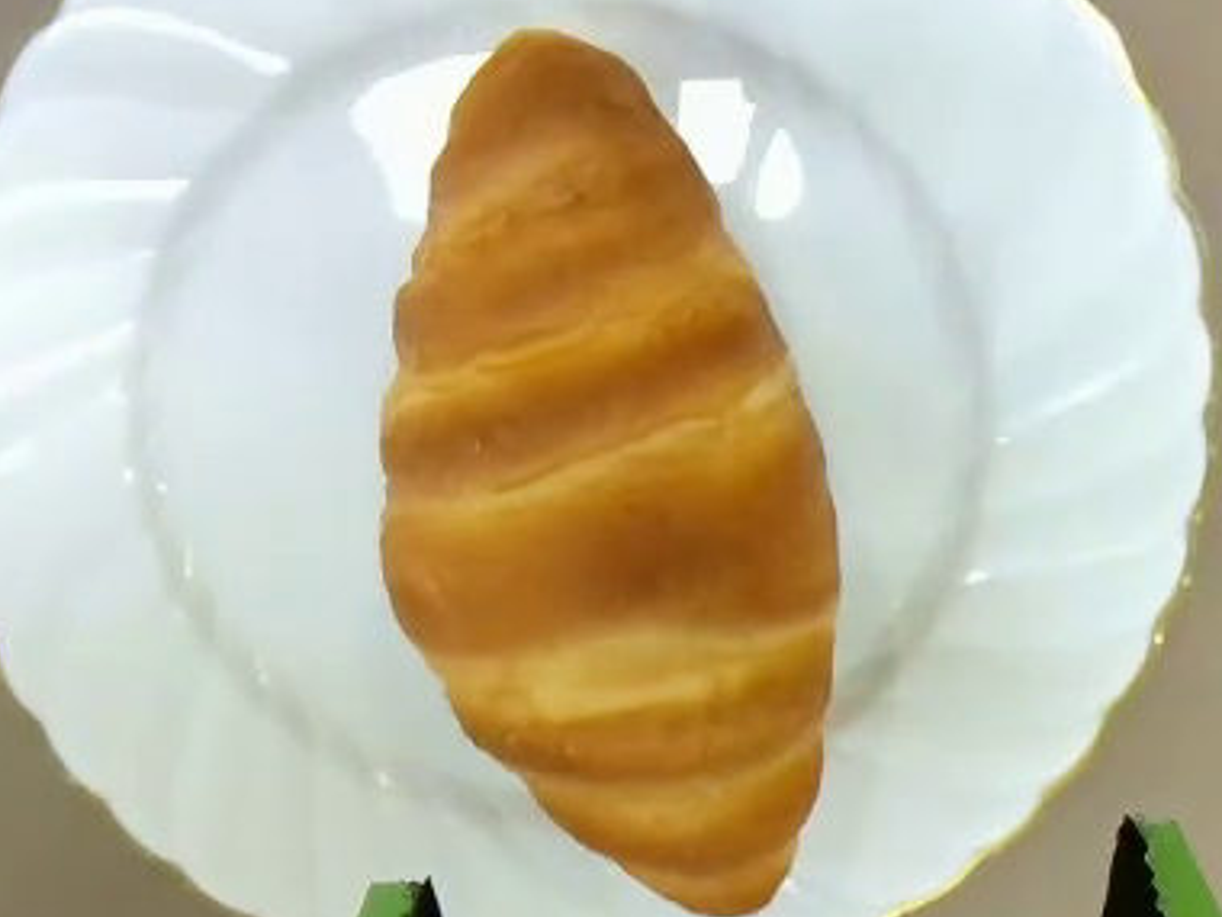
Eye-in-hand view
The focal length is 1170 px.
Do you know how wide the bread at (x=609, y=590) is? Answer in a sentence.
My estimate is 6.5 centimeters.
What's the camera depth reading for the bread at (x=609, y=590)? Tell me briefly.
Roughly 15.7 centimeters from the viewpoint.
